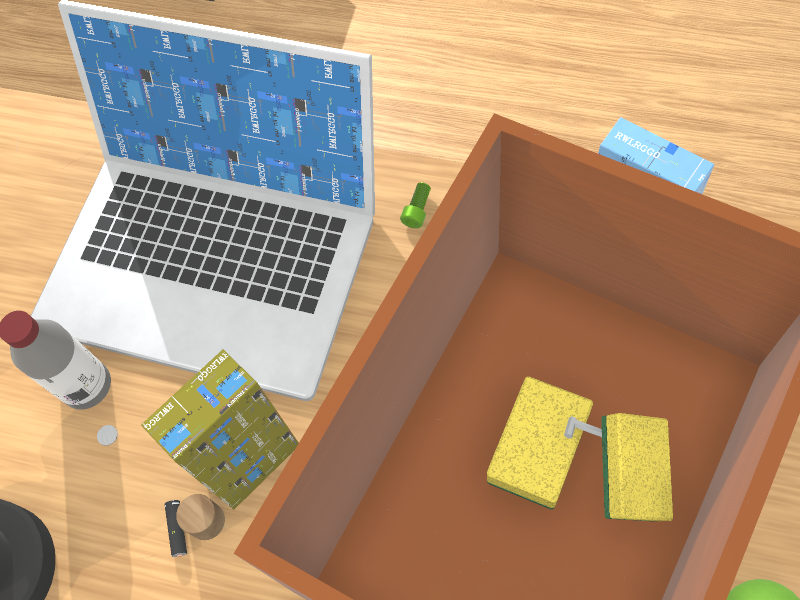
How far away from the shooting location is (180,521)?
32.62 inches

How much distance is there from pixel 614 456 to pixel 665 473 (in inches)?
2.03

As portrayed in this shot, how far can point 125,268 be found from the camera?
96.7 cm

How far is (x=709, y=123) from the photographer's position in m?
1.801

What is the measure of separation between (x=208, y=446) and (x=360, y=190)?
33.3 cm

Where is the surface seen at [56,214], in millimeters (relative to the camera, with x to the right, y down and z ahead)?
(-379, -94, 1018)

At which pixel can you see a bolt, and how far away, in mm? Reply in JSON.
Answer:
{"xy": [416, 207], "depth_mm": 954}

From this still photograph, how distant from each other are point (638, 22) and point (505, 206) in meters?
1.232

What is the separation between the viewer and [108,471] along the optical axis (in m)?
0.891

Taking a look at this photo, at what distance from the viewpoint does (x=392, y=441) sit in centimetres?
87.0

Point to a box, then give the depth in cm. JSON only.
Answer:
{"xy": [223, 430], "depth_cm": 73.1}

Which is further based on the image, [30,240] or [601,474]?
[30,240]

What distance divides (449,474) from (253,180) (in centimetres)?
37.4

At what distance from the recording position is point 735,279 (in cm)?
76.7

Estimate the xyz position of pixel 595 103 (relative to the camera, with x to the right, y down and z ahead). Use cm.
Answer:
(39.0, -39.2, 184.3)

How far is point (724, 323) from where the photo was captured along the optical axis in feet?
2.755

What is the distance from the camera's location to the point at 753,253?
722mm

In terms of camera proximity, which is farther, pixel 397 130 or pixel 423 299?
pixel 397 130

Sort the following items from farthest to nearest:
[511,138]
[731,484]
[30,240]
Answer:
[30,240] > [511,138] > [731,484]
